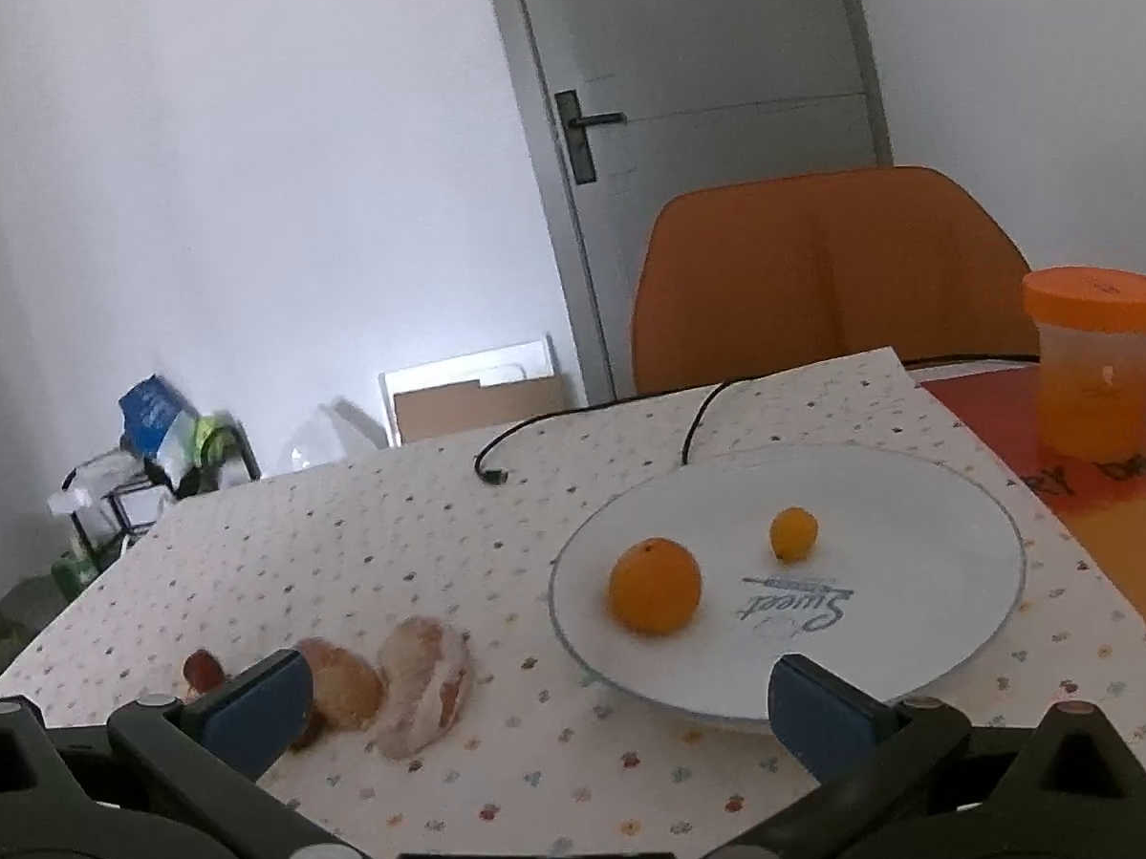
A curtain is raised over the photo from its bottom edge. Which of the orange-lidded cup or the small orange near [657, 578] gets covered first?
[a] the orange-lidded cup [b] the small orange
b
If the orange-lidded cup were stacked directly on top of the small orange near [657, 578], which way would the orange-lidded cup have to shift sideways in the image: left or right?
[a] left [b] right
a
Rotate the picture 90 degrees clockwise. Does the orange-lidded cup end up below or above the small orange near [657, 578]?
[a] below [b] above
a
